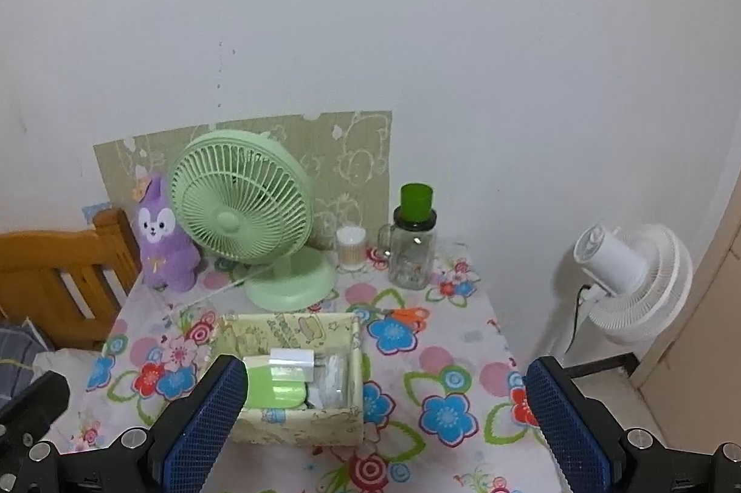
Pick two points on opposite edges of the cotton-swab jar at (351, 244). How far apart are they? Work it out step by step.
Actual size ≈ 8.3 cm
Opposite edges: (351, 226), (351, 269)
Size in the image = 269 − 226 = 43 px
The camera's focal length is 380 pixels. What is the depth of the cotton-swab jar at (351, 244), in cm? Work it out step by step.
Distance from the camera = focal length × actual size ÷ size in the image = 380 × 8.3 ÷ 43 = 73.3 cm
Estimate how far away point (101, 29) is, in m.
0.422
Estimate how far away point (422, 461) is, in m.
0.418
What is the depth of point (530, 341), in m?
1.068
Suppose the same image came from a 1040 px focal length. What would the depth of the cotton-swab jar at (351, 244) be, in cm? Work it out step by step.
Distance from the camera = focal length × actual size ÷ size in the image = 1040 × 8.3 ÷ 43 = 200.7 cm
